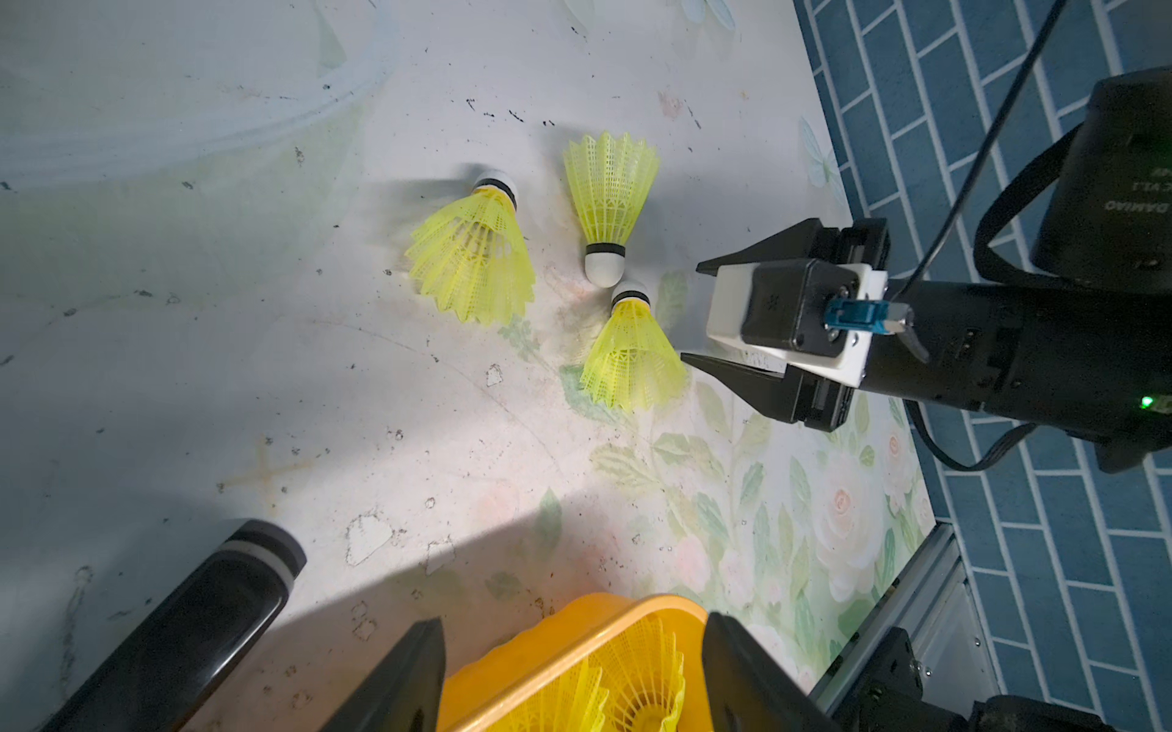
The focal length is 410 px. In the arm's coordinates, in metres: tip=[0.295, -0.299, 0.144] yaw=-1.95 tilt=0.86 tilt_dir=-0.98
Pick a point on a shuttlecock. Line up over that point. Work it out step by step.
Shuttlecock: at (473, 270)
Where the gripper would land: (428, 548)
Error right in the picture ≈ 0.011 m
Error up in the picture ≈ 0.136 m
Picture right, in the arm's axes = (cos(yaw), sin(yaw)) = (cos(-1.95), sin(-1.95)) = (-0.370, -0.929)
Picture up, in the arm's axes = (-sin(yaw), cos(yaw)) = (0.929, -0.370)
Move = error right × picture right + error up × picture up = 0.011 × (-0.370, -0.929) + 0.136 × (0.929, -0.370) = (0.122, -0.061) m
Target = tip + move = (0.295, -0.299) + (0.122, -0.061) = (0.417, -0.360) m
Length of the move = √(0.122² + (-0.061)²) = 0.136 m
Lined up before moving (within 0.02 m)? 0.136 ≥ 0.02, so no
